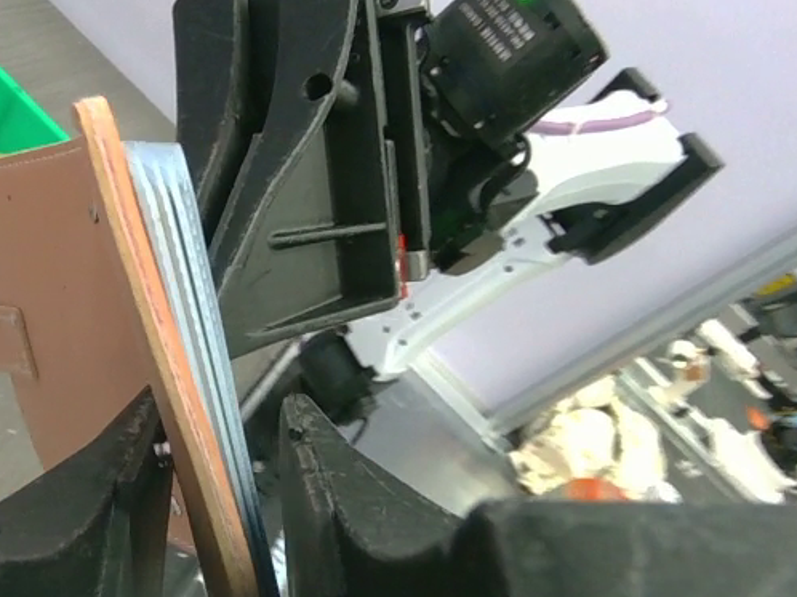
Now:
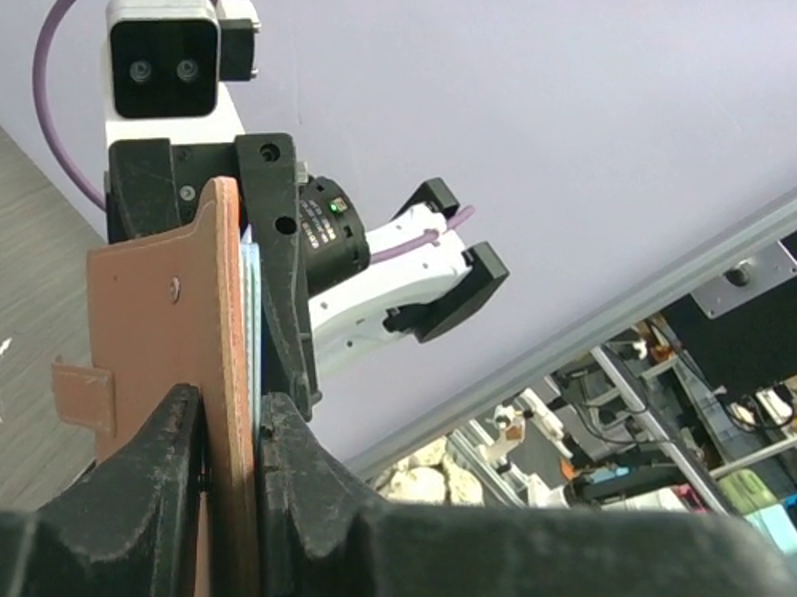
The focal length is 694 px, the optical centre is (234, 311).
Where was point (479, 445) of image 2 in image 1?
[651, 387]
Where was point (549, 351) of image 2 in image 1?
[738, 276]
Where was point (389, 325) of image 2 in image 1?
[554, 246]
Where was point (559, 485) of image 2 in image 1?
[750, 432]
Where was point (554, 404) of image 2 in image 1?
[747, 335]
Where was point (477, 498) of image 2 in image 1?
[652, 444]
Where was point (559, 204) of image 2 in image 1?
[751, 101]
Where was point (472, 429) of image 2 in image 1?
[642, 370]
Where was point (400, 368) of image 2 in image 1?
[563, 296]
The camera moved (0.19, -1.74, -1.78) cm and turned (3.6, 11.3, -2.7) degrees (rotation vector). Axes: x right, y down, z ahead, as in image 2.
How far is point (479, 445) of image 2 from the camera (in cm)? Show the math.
Match in image 1: (651, 387)
Lens distortion: small
With the camera's turn undone = (651, 387) rotated by (-3.6, -11.3, 2.7) degrees = (481, 438)
Parallax in y = 438 - 445 = -7 px, too small to triangulate
Depth by eye ≈ 144.9 cm
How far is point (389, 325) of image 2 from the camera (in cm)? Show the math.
Match in image 1: (554, 246)
Lens distortion: small
With the camera's turn undone = (554, 246) rotated by (-3.6, -11.3, 2.7) degrees = (401, 304)
Parallax in y = 304 - 325 = -21 px
Pixels from centre = 304 - 311 = -7 px
Depth = (focal length · move down - pixels from centre · move ahead) / parallax = (694 · (-1.74) - (-7) · (-1.78)) / (-21) = (-1207.56 - 12.46) / (-21) = -1220.02 / (-21) = 58.1 cm
